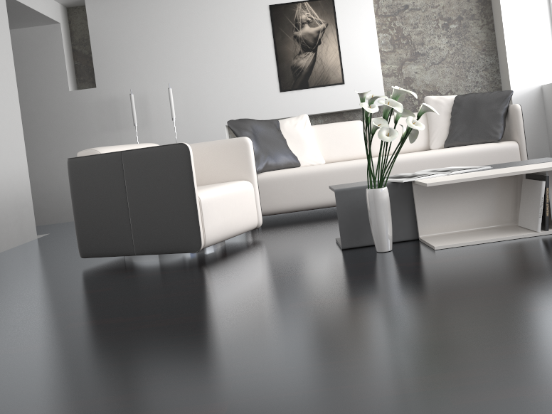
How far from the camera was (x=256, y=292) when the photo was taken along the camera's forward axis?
258 cm

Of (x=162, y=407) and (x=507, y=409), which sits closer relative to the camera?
(x=507, y=409)

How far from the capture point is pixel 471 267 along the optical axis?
8.25 ft

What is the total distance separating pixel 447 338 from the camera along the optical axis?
1.73 metres

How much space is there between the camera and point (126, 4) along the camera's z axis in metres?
7.02

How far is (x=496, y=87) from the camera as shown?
7.30 m

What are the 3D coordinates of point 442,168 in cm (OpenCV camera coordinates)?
(93, -21, 348)

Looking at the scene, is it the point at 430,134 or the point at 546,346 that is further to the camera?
the point at 430,134

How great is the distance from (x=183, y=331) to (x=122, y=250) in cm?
166

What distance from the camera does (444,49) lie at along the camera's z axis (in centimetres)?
726

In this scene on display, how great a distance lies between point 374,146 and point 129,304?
10.2 ft

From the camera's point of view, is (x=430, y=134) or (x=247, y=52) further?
(x=247, y=52)

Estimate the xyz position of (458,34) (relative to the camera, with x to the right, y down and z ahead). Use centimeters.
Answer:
(217, -205, 724)

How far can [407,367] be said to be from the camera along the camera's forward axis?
61.9 inches

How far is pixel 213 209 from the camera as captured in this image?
3.60 m

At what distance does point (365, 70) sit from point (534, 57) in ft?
6.36

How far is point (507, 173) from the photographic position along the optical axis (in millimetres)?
2909

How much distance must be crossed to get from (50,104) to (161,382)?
6.12m

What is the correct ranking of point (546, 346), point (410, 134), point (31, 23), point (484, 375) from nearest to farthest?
point (484, 375) → point (546, 346) → point (410, 134) → point (31, 23)

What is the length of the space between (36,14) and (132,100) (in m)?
1.32

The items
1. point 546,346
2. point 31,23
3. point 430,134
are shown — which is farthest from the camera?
point 31,23

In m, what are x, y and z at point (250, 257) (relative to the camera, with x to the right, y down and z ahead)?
(-0.14, 0.27, 3.41)

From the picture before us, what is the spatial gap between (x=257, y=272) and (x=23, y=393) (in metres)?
1.37
